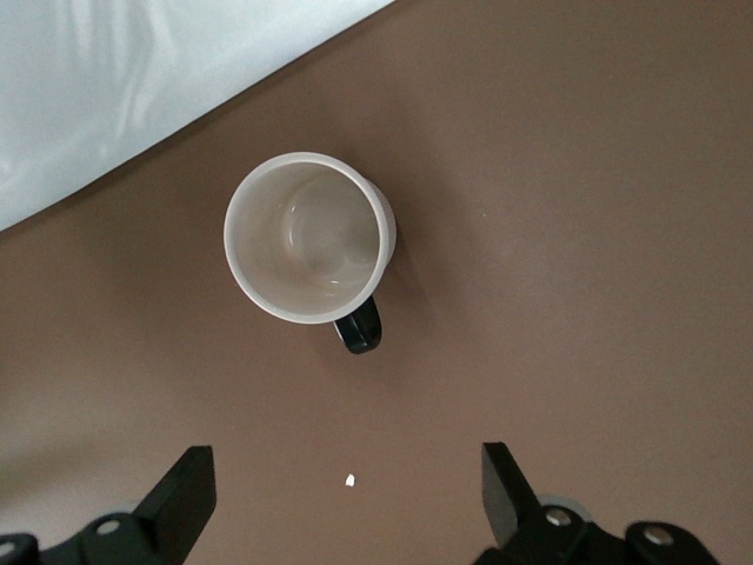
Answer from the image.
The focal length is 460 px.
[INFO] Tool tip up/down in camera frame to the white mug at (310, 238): up
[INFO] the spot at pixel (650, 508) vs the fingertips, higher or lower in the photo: lower
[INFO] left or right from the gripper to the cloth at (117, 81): left
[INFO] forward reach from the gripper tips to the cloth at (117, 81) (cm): 19.9
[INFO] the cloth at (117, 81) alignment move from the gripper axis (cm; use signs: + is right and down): -18.4, -19.0
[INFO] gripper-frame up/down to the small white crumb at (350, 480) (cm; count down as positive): +12.1
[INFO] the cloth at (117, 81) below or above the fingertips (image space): above
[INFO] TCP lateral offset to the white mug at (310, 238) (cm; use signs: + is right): -3.9
